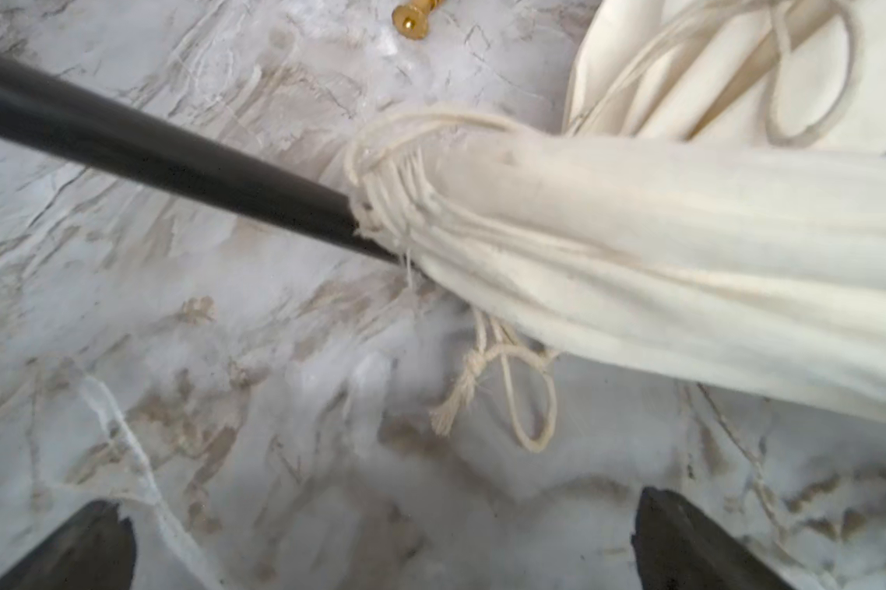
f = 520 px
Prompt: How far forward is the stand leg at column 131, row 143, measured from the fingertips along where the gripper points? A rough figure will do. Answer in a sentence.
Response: Depth-wise, along the approach, the stand leg at column 131, row 143 lies in front of the fingers by 0.03 meters.

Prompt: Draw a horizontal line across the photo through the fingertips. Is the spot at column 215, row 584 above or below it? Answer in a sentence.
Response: In the photo, the spot at column 215, row 584 is below the fingertips.

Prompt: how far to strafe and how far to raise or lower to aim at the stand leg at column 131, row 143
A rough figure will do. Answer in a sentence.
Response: The alignment correction needed for the stand leg at column 131, row 143 in the gripper frame is 0.05 meters left and 0.06 meters up.

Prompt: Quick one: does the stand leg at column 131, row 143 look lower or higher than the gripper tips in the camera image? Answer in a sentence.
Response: In the camera image, the stand leg at column 131, row 143 appears higher than the gripper tips.

